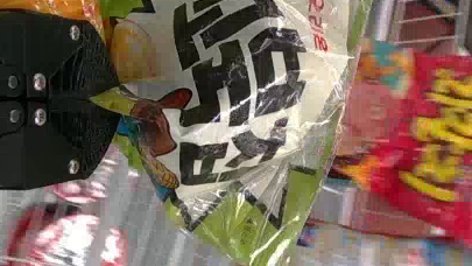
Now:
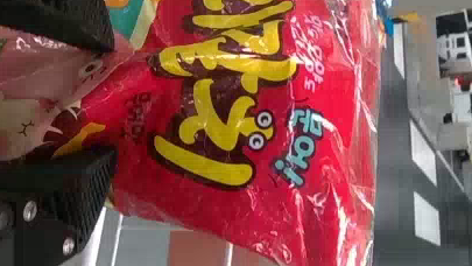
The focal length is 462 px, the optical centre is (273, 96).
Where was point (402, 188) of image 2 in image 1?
out of view
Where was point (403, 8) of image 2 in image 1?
out of view
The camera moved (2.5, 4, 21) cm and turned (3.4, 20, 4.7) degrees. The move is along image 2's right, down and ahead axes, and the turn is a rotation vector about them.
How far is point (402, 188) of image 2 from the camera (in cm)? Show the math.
Match in image 1: out of view, so can't triangulate
Estimated depth ≈ 521.9 cm
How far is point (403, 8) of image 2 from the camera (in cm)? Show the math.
Match in image 1: out of view, so can't triangulate
Estimated depth ≈ 227.5 cm
